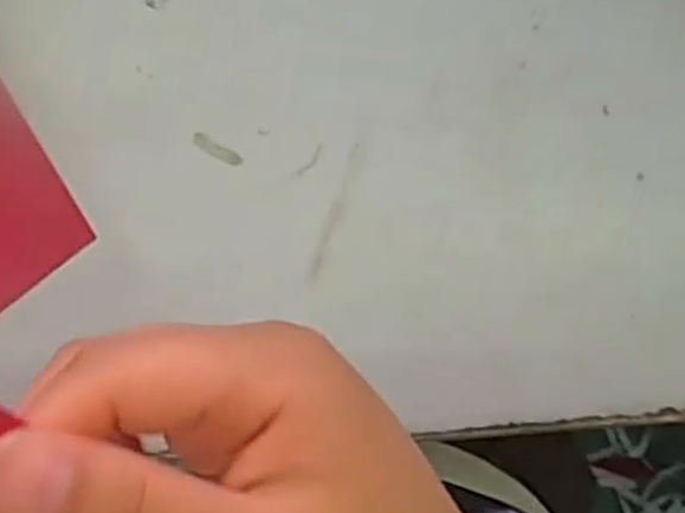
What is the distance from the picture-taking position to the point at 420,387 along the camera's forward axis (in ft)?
1.211

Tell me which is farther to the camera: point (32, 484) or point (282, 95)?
point (282, 95)

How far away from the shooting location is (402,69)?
0.372 meters

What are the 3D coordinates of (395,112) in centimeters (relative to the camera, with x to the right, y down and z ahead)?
(2.3, -6.3, 37.0)

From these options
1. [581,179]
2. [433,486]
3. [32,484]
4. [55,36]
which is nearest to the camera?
[32,484]

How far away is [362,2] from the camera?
0.371 metres

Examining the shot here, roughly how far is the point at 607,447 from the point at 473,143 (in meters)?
0.914

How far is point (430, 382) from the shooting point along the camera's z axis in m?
0.370

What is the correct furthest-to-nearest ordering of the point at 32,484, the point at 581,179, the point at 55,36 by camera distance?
the point at 581,179 > the point at 55,36 > the point at 32,484

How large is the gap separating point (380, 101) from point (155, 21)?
10.2 cm

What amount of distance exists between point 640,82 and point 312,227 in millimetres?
163

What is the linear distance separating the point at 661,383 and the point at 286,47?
0.716 feet

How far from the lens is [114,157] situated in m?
0.350

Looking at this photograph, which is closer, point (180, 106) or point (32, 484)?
point (32, 484)

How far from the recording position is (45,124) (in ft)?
1.119

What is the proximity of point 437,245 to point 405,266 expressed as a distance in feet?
0.055

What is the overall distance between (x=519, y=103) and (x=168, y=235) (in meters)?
0.163

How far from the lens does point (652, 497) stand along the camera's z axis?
1.183m

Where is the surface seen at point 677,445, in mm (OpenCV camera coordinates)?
(441, 244, 1174)

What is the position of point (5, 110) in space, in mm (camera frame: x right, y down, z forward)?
(-94, -41, 238)

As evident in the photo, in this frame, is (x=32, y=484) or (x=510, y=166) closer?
(x=32, y=484)

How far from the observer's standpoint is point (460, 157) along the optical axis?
1.224 feet

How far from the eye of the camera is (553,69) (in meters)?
0.380
